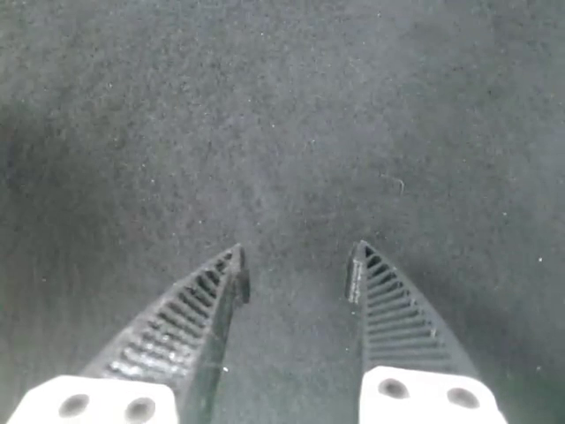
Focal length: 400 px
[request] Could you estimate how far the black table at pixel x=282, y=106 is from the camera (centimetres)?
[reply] ~16.3 centimeters
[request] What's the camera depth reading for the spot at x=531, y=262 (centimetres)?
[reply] ~14.7 centimeters
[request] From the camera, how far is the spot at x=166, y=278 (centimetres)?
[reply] ~15.8 centimeters
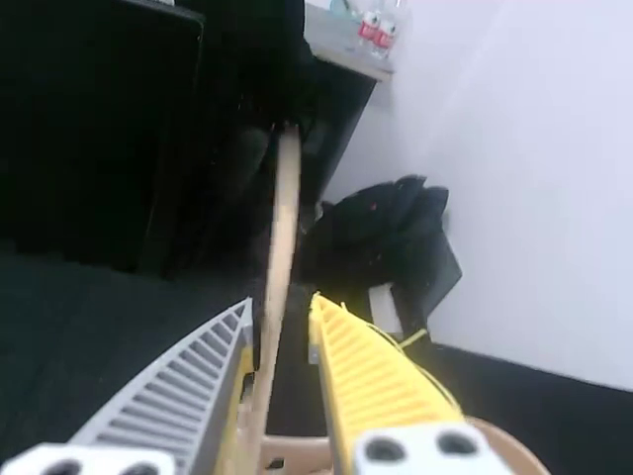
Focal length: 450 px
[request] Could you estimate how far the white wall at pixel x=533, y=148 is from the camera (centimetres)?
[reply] ~68.6 centimeters
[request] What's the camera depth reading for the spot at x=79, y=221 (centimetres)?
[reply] ~62.5 centimeters
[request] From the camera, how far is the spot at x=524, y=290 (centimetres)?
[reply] ~65.0 centimeters
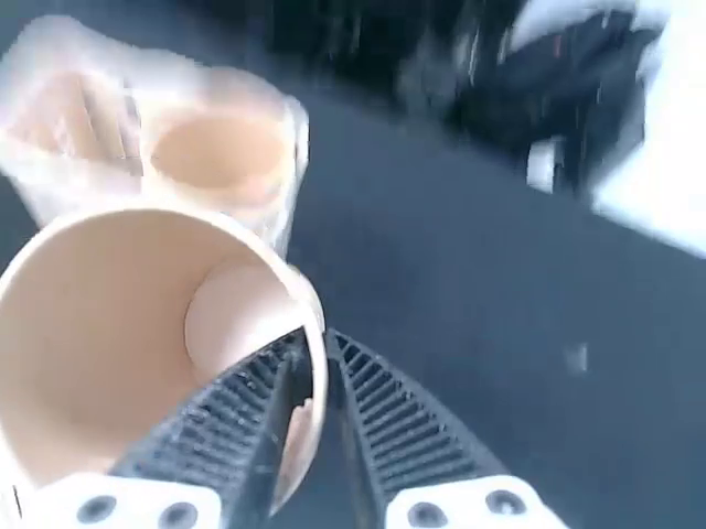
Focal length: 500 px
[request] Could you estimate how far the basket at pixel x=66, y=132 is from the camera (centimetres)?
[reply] ~29.2 centimeters
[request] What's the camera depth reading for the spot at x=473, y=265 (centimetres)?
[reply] ~42.6 centimeters
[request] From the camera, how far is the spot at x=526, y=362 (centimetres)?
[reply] ~39.7 centimeters
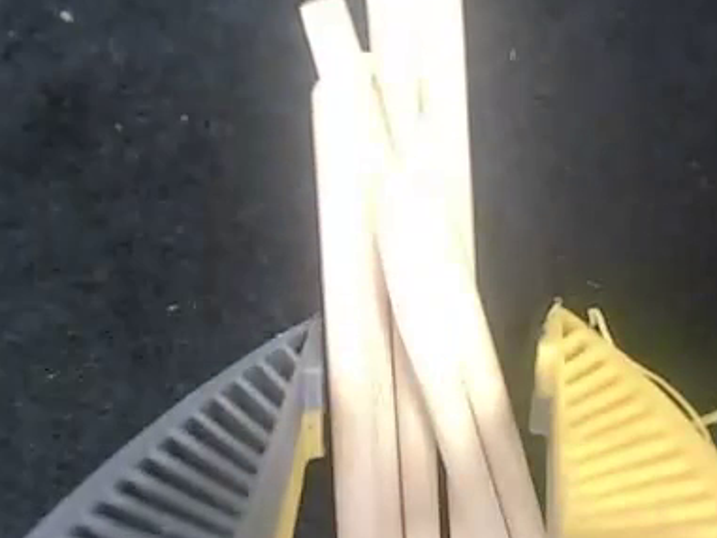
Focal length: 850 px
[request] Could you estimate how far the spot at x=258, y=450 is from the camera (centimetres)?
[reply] ~10.7 centimeters
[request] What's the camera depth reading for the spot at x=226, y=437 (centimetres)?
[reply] ~10.6 centimeters
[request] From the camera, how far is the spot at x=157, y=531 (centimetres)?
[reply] ~9.4 centimeters
